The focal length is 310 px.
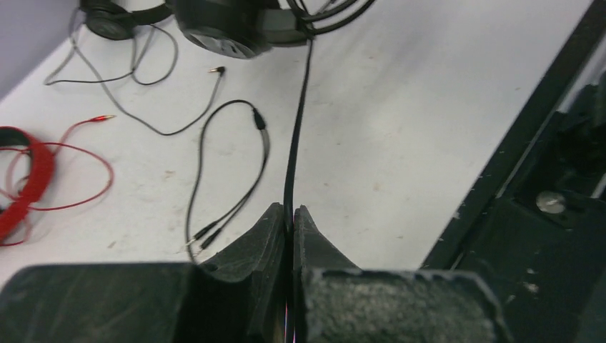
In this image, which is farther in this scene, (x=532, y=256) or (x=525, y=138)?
(x=525, y=138)

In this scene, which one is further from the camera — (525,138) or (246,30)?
(525,138)

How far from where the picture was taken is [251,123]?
462mm

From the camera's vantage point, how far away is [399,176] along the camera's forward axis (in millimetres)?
413

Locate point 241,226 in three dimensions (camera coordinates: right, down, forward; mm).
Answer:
(-81, 69, 417)

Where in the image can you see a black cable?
[297,121]

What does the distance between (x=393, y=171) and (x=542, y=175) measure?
0.184 metres

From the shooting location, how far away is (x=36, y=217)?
0.457 meters

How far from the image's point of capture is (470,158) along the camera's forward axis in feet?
1.340

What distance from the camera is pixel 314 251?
8.8cm

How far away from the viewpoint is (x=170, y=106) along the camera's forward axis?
489 mm

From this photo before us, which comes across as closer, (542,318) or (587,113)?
(542,318)

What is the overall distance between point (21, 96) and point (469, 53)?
2.427ft

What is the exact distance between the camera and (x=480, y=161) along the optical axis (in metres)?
0.406

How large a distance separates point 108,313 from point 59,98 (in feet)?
2.105

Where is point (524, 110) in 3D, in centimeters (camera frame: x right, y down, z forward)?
(30.7, -8.9, 42.1)

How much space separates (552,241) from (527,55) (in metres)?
0.266

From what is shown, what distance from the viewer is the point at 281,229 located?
0.115 meters
